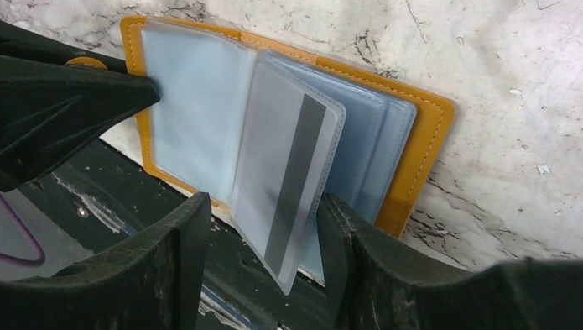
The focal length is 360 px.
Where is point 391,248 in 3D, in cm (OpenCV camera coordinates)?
(2.3, 2.0, 8.7)

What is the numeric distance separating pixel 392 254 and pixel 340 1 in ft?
0.341

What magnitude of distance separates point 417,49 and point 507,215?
0.070 meters

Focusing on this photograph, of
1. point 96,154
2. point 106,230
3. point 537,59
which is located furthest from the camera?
point 106,230

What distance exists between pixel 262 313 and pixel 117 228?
5.53 inches

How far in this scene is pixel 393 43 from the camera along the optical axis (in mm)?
138

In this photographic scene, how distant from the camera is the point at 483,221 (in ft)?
0.469

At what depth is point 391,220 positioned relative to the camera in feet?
0.513

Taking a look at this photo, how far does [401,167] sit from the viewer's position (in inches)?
5.74

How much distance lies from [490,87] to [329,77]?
57mm

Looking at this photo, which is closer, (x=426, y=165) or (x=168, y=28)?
(x=426, y=165)

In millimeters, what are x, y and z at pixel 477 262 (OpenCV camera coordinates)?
(75, 39, 149)

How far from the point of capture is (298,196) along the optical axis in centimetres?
15.1

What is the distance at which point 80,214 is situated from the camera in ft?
1.028

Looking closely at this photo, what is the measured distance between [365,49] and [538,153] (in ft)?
0.235

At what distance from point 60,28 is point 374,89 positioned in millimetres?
234

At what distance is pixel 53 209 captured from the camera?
0.344 metres

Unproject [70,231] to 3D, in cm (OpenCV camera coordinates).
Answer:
(-21.1, 6.3, 34.0)

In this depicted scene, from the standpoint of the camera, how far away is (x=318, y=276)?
194 millimetres

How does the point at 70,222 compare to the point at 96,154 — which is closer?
the point at 96,154

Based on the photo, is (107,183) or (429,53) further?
(107,183)

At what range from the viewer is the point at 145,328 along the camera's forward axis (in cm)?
7.4

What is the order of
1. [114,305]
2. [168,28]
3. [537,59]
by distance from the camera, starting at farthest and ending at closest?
[168,28] → [537,59] → [114,305]
